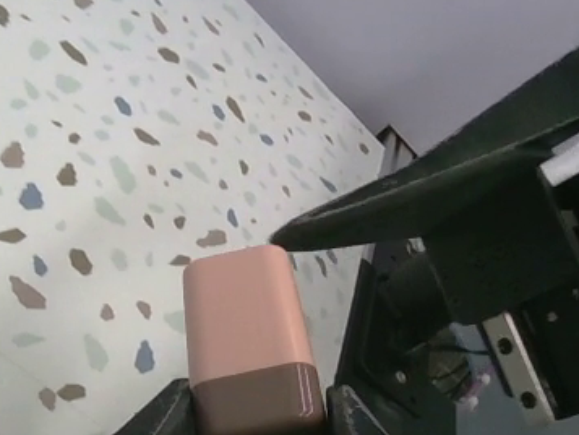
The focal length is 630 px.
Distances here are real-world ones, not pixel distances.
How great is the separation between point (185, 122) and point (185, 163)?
0.144 feet

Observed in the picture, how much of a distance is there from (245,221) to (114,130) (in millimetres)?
109

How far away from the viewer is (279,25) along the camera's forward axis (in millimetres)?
723

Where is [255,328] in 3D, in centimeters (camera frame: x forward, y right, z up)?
(13.4, -0.7, -2.4)

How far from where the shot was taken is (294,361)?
0.421 feet

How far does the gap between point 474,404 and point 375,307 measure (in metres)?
0.131

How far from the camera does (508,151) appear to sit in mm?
180

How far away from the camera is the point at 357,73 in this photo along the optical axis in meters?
0.737

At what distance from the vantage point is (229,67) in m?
0.578

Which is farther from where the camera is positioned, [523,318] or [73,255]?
[73,255]

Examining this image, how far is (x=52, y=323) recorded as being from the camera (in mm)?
299

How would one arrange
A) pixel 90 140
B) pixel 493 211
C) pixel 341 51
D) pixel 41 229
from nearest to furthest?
1. pixel 493 211
2. pixel 41 229
3. pixel 90 140
4. pixel 341 51

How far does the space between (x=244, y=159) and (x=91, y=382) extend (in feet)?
0.826

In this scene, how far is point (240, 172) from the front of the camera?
1.615 feet

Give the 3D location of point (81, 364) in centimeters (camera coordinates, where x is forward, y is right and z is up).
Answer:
(29.7, -9.9, -7.0)

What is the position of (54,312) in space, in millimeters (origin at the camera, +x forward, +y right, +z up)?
(303, -114, -46)

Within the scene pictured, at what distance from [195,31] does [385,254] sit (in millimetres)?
255

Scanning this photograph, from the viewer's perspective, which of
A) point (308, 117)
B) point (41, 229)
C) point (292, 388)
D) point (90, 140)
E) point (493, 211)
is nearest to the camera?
point (292, 388)

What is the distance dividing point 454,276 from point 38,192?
0.751 feet

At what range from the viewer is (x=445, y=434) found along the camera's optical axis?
0.472 meters

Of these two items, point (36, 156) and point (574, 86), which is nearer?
point (574, 86)

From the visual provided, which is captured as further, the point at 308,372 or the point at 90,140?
the point at 90,140

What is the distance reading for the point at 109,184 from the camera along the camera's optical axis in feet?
1.255
